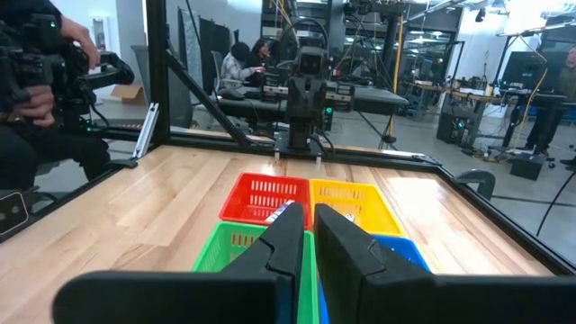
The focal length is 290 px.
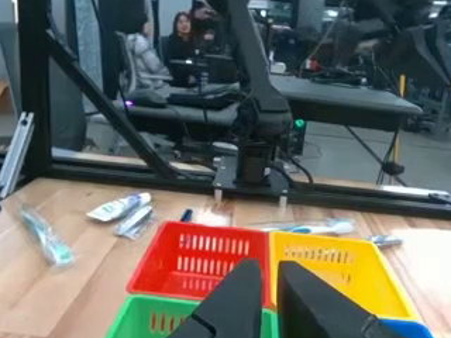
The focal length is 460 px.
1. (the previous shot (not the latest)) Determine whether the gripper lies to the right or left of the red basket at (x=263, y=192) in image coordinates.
right
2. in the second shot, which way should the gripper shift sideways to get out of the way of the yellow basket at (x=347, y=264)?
left
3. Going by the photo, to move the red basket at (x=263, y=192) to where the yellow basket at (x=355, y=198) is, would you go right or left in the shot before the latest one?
right
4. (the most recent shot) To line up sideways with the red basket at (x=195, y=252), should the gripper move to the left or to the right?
left
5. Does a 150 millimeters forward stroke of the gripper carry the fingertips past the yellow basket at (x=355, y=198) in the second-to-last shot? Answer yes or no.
No.
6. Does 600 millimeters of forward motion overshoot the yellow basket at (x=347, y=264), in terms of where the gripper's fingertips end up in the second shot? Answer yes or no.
Yes.
